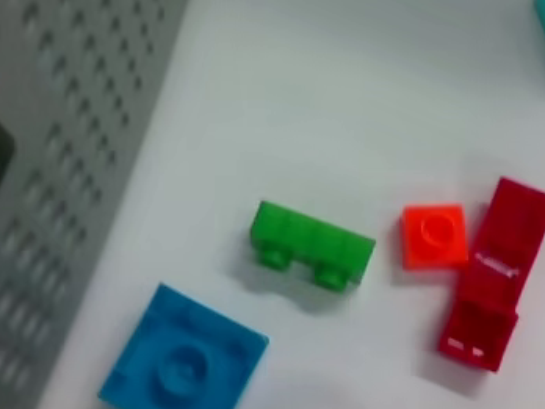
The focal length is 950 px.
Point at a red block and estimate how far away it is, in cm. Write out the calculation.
Location: (475, 336)
Edges: (465, 364), (487, 304)
Apparent span = sqrt((487 - 465)**2 + (364 - 304)**2) = 64 px
Physical span ~ 1.6 cm
Distance = focal length * physical span / apparent span = 950 * 1.6 / 64 = 23.8 cm
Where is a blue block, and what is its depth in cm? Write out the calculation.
Location: (179, 376)
Edges: (128, 342), (238, 399)
Apparent span = sqrt((238 - 128)**2 + (399 - 342)**2) = 124 px
Physical span ~ 3.1 cm
Distance = focal length * physical span / apparent span = 950 * 3.1 / 124 = 23.8 cm
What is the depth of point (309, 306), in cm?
25.4
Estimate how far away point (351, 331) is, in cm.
25.2
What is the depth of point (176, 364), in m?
0.241
